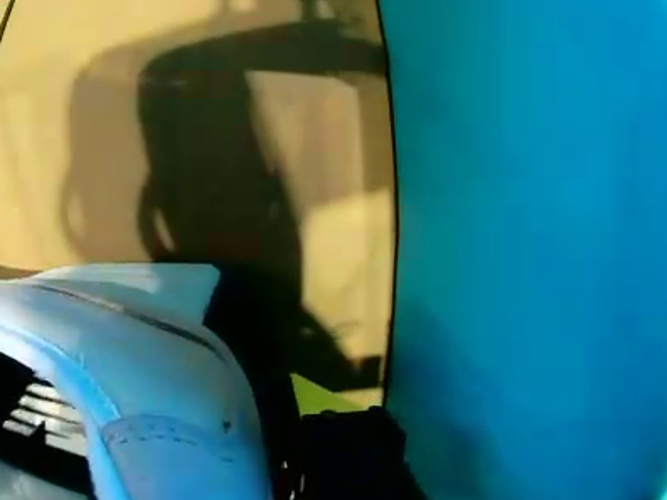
[request] Which is further into the scene, the spot at pixel 406,189 or the spot at pixel 435,416? Answer in a sentence.
[reply] Between the spot at pixel 406,189 and the spot at pixel 435,416, the greater distance from the camera belongs to the spot at pixel 406,189.
